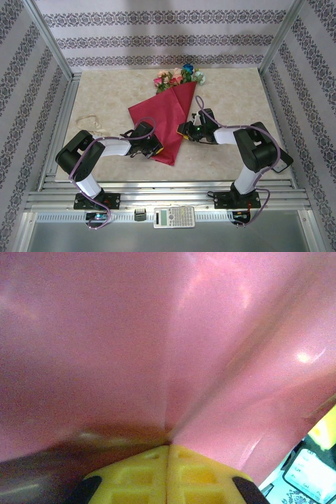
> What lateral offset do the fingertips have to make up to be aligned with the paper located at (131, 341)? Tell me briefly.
Close to 1 centimeter to the left.
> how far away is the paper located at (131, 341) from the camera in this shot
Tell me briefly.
Depth: 6 centimeters.
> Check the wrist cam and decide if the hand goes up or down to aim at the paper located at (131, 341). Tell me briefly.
Looks like up.
